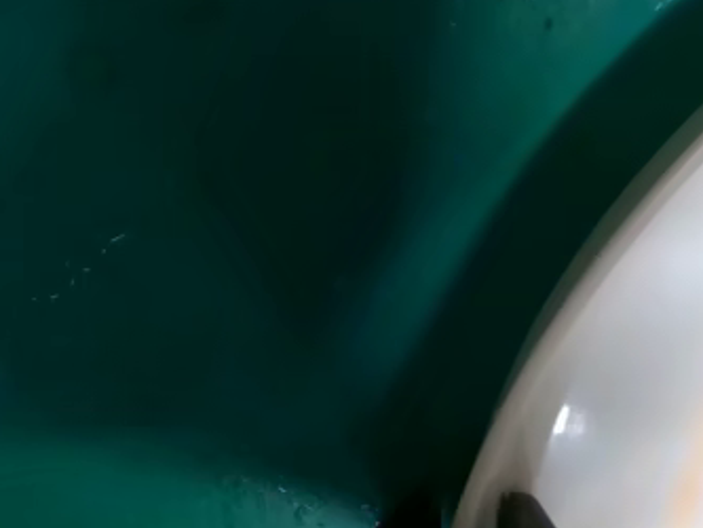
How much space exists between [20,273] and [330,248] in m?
0.034

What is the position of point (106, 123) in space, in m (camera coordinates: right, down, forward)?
(-0.024, -0.014, 0.075)

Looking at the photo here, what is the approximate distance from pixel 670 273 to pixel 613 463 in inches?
1.11

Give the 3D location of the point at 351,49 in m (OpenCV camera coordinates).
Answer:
(0.000, -0.022, 0.072)

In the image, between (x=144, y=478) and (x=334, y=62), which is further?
(x=144, y=478)

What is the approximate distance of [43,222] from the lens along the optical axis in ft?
0.260

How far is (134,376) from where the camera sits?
0.087 metres

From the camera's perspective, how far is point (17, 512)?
0.310 ft

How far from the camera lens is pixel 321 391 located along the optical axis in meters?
0.088

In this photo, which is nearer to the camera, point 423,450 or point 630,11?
point 630,11

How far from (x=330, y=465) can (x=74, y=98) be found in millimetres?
53

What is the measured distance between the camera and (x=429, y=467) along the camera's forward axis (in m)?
0.091

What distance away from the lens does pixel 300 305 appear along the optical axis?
3.26 inches

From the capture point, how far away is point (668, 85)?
72 millimetres

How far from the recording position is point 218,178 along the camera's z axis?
0.077 m

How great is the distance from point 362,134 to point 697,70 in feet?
0.124

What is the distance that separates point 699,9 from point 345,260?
0.048m

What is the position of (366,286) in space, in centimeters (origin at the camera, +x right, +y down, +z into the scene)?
(0.2, 0.3, 8.2)

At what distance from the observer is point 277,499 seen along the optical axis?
9.4cm

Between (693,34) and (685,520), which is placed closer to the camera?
(693,34)
